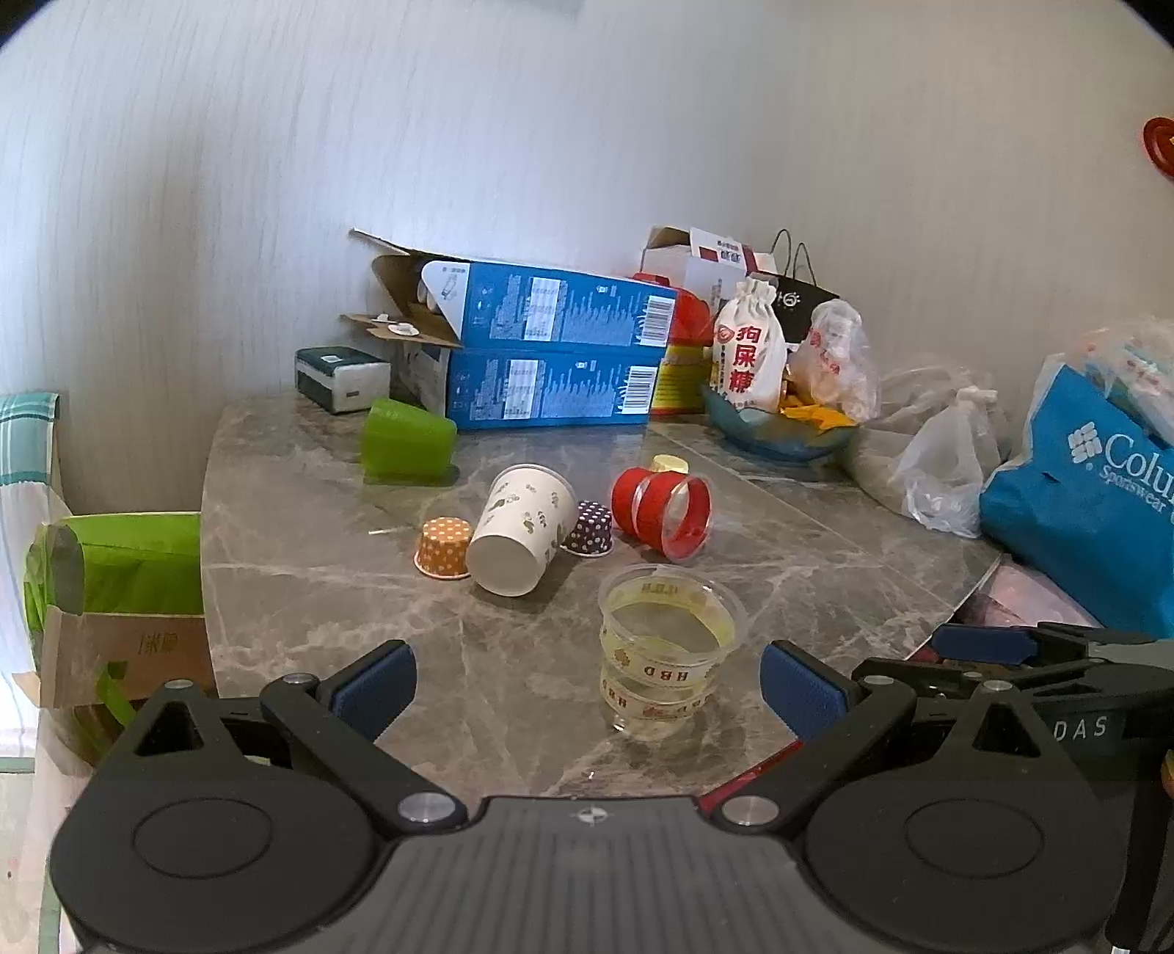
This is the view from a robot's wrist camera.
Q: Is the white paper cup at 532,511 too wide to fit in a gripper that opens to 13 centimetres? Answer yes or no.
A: No.
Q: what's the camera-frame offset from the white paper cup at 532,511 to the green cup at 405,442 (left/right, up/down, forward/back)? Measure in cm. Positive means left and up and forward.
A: +13.6, +6.9, +12.0
